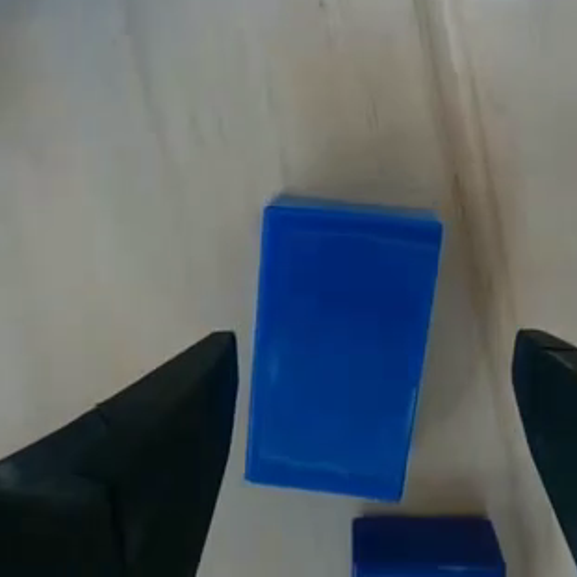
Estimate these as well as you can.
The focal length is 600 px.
> What's the depth to the blue block?
(A) 4.5 inches (B) 2.6 inches
A
> Estimate the blue block's real width, not how big it looks in the image.
(A) 2.7 inches (B) 1.3 inches (C) 0.6 inches
B
